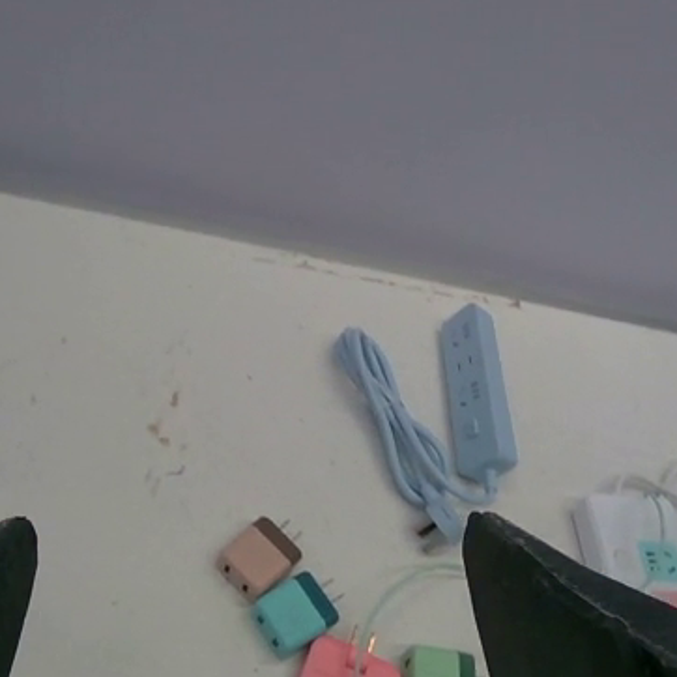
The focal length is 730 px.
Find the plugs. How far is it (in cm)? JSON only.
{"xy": [255, 532], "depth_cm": 50.1}
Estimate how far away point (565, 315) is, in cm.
77.9
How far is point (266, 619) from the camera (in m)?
0.471
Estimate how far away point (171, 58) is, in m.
0.611
